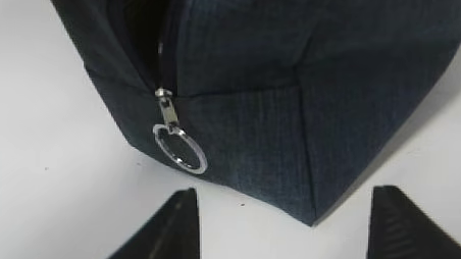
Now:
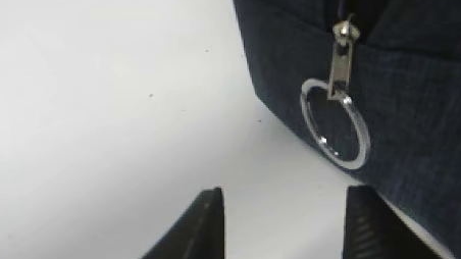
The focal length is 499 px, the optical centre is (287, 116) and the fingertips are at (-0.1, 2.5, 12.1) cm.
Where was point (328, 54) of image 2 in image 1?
[159, 108]
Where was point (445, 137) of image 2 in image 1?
[246, 138]
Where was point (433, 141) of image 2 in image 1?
[241, 142]
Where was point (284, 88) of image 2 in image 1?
[144, 134]
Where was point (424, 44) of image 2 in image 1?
[212, 88]
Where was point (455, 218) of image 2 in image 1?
[274, 186]
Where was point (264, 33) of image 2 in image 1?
[117, 101]
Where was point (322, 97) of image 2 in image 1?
[167, 134]
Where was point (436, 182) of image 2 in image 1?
[254, 167]
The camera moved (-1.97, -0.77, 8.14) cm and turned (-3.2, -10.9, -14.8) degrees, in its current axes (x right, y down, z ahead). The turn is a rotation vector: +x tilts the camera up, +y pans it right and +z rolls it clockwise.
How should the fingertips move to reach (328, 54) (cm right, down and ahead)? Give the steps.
In image 1: (159, 108)
Lens distortion: small
With the camera's turn undone = (159, 108) rotated by (3.2, 10.9, 14.8) degrees = (265, 61)
Shift in x = 265 - 328 = -63 px
Pixels from centre = 265 - 287 = -22 px
Depth = (focal length * move right - pixels from centre * move ahead) / shift = (499 * (-1.97) - (-22) * 8.14) / (-63) = (-983.03 - (-179.08)) / (-63) = -803.95 / (-63) = 12.8 cm
Right of the camera = (x - centre x) * depth / focal length = (328 - 287) * 12.8 / 499 = 1.1 cm
Down from the camera = (y - centre y) * depth / focal length = (54 - 116) * 12.8 / 499 = -1.6 cm
Offset = (right, down, depth) - fingertips = (1.1, -1.6, 12.8) - (-0.1, 2.5, 12.1) = (1.2, -4.1, 0.7) cm
Between the fingers? no
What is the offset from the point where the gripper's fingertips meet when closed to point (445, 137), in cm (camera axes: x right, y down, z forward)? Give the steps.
In image 1: (246, 138)
Lens distortion: small
With the camera's turn undone = (246, 138) rotated by (3.2, 10.9, 14.8) degrees = (340, 111)
Shift in x = 340 - 445 = -105 px
Pixels from centre = 340 - 287 = 53 px
Depth = (focal length * move right - pixels from centre * move ahead) / shift = (499 * (-1.97) - 53 * 8.14) / (-105) = (-983.03 - 431.42) / (-105) = -1414.45 / (-105) = 13.5 cm
Right of the camera = (x - centre x) * depth / focal length = (445 - 287) * 13.5 / 499 = 4.3 cm
Down from the camera = (y - centre y) * depth / focal length = (137 - 116) * 13.5 / 499 = 0.6 cm
Offset = (right, down, depth) - fingertips = (4.3, 0.6, 13.5) - (-0.1, 2.5, 12.1) = (4.4, -1.9, 1.4) cm
Between the fingers? no
